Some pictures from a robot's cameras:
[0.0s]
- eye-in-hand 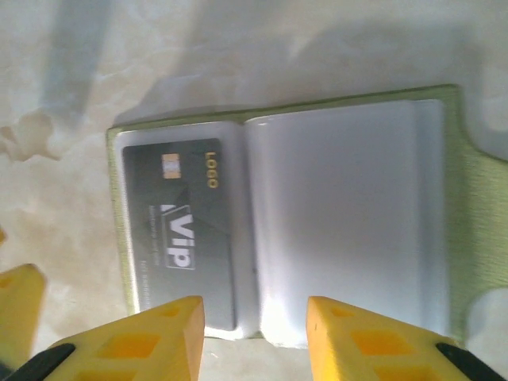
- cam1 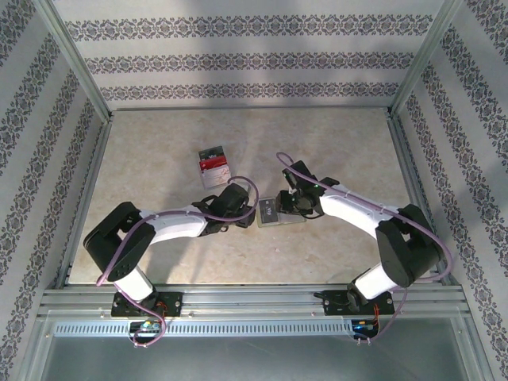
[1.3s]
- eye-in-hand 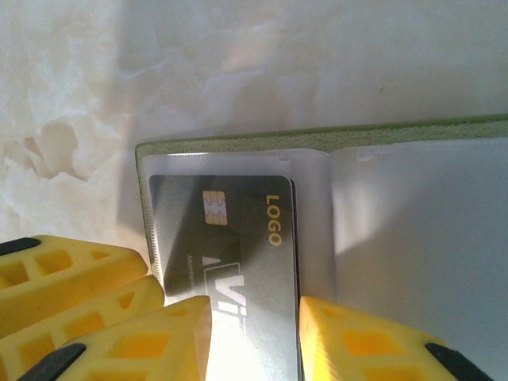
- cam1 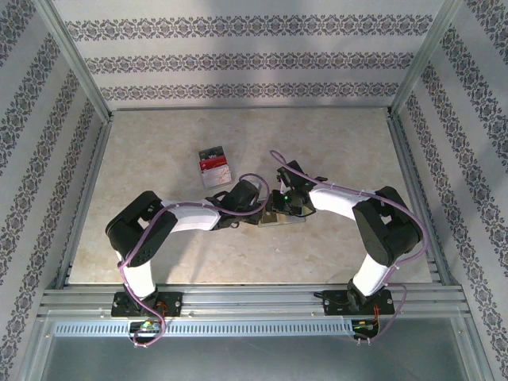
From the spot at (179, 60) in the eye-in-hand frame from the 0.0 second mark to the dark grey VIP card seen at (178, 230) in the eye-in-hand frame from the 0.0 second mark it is 0.079 m.
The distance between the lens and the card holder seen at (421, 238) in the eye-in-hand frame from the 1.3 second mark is 0.078 m.
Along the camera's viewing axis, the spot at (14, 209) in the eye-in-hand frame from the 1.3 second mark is 0.170 m out.
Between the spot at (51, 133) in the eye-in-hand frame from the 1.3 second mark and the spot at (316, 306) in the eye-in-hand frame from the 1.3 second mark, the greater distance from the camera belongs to the spot at (51, 133) in the eye-in-hand frame from the 1.3 second mark.
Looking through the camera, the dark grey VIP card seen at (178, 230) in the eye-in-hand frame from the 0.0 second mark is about 0.143 m away.
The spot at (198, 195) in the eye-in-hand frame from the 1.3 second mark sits 0.102 m from the camera.
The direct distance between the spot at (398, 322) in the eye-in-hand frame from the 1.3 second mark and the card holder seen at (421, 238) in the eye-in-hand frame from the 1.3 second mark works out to 0.025 m.
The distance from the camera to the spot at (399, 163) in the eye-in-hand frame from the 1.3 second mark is 0.078 m.
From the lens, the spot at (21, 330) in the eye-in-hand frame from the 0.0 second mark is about 0.121 m away.
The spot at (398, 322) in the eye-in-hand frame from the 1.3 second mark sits 0.085 m from the camera.
